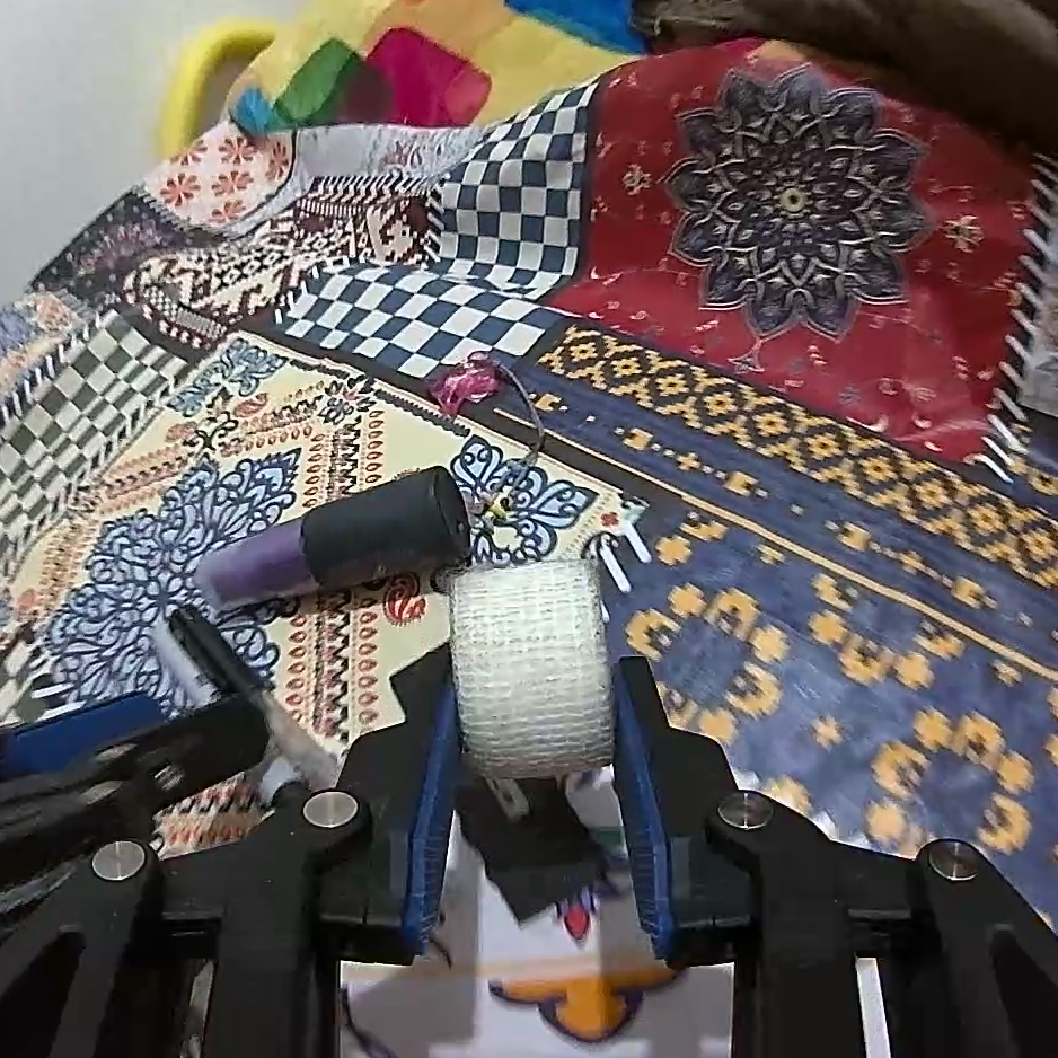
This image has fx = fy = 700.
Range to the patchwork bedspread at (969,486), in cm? Somewhere near 17.5 centimeters.
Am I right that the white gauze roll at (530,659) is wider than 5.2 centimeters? no
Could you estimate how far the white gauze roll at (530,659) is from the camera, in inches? Estimated at 4.2 inches.
